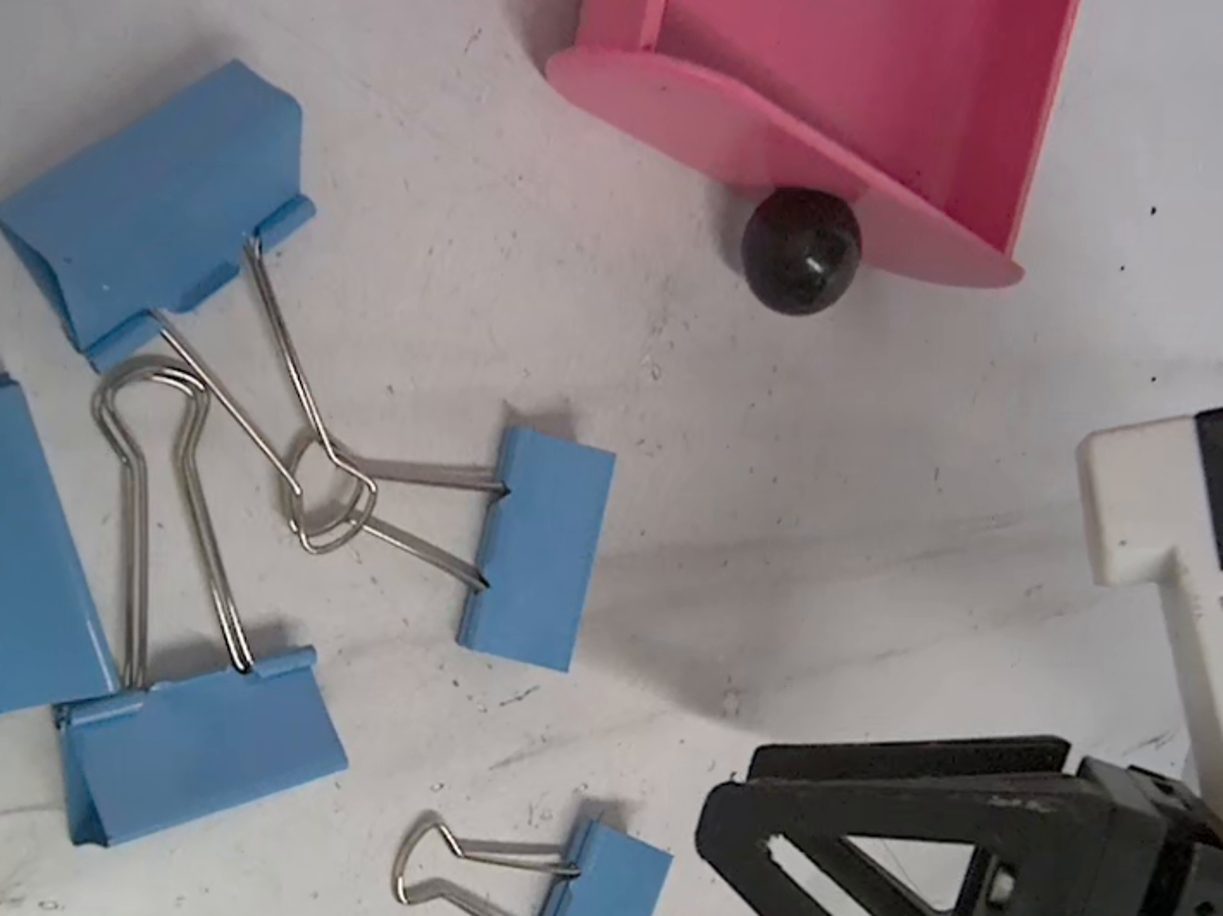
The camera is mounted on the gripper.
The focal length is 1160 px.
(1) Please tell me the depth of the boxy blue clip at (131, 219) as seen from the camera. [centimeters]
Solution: 19.0 centimeters
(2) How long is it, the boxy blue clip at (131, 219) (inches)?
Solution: 2.1 inches
